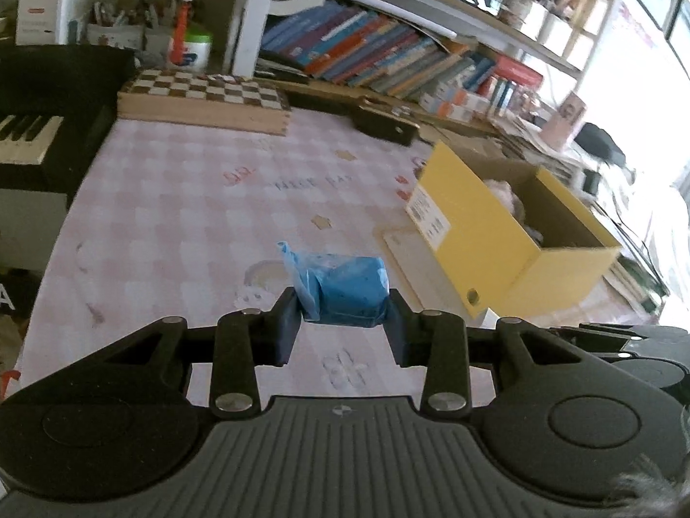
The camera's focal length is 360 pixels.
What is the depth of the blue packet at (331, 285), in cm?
15.2
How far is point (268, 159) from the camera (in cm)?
51.4
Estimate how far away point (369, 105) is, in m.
0.69
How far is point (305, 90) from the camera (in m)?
0.72
